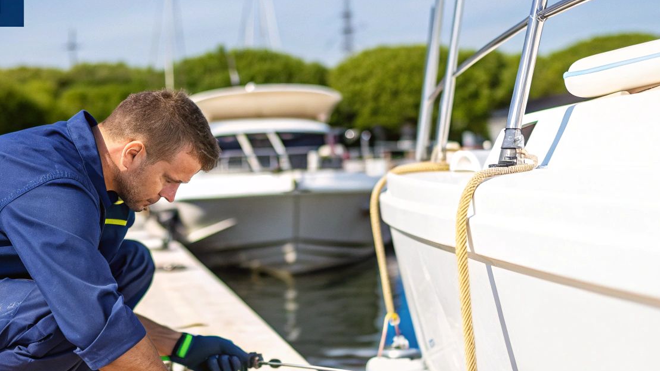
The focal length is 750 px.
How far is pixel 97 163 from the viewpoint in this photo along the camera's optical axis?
1975 mm

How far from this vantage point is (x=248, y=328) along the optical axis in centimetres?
404

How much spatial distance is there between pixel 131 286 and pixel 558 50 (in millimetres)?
33236

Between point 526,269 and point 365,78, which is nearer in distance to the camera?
point 526,269

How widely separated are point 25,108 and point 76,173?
40.8 metres

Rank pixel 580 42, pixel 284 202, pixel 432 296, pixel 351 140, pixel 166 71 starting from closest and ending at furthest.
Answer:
pixel 432 296 → pixel 284 202 → pixel 166 71 → pixel 580 42 → pixel 351 140

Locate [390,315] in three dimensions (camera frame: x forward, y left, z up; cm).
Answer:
(289, -23, -51)

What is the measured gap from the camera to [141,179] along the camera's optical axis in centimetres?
204

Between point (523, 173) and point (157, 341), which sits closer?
point (523, 173)

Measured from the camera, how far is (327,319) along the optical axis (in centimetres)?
725

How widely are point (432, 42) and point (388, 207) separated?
144 cm

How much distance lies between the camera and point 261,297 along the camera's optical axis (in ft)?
27.9

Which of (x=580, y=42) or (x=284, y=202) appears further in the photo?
(x=580, y=42)

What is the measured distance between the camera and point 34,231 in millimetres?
1725

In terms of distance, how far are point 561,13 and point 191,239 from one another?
825cm

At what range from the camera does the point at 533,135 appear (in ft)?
6.63

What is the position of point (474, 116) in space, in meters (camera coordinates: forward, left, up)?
(37.61, -7.24, 3.45)

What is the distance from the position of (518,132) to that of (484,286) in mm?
405

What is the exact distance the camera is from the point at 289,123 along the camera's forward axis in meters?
10.9

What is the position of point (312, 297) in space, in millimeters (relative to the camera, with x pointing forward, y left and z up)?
(8461, 194, -1273)

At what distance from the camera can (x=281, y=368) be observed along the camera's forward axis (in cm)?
328

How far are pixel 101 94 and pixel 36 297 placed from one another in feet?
155

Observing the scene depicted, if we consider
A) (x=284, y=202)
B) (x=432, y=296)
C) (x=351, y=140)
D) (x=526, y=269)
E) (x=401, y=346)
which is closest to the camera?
(x=526, y=269)
